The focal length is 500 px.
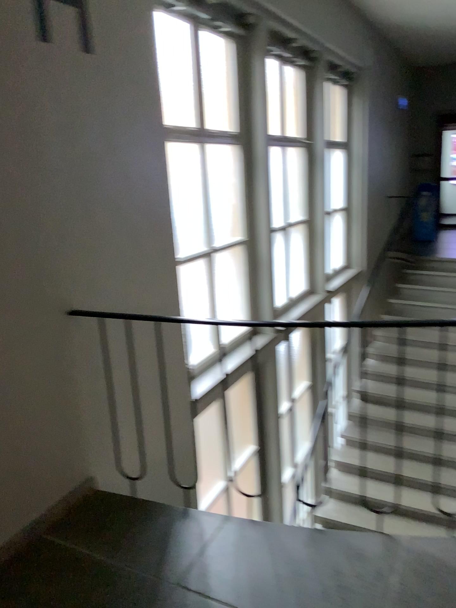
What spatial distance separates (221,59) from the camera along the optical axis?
4.03m

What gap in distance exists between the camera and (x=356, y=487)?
2102 millimetres

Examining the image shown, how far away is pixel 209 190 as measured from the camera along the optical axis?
12.8 feet

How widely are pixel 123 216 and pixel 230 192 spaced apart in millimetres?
1808

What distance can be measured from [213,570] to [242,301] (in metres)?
2.83

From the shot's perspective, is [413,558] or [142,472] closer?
[413,558]

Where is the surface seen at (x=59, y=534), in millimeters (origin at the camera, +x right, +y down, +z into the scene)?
(-719, 1017, 2158)

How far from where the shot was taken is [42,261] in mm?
2166

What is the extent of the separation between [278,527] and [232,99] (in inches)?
132

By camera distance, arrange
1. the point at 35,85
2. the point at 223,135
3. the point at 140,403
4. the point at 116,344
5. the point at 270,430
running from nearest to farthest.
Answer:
the point at 35,85 < the point at 116,344 < the point at 140,403 < the point at 223,135 < the point at 270,430

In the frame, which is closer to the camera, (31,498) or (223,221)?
(31,498)

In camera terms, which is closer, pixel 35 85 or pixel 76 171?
pixel 35 85

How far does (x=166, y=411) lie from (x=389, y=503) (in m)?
1.43

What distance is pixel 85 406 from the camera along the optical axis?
247 centimetres

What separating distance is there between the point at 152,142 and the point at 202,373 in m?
1.78

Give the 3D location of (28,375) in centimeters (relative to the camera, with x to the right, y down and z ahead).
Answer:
(-84, 33, 212)

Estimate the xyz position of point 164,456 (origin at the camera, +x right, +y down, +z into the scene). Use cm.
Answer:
(-39, 98, 310)

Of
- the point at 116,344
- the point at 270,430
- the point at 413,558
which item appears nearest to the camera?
the point at 413,558

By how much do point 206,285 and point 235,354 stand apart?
621mm

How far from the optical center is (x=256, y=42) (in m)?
4.27

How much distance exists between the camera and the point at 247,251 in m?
4.55

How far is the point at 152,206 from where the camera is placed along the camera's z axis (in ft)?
9.39

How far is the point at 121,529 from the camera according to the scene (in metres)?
2.18
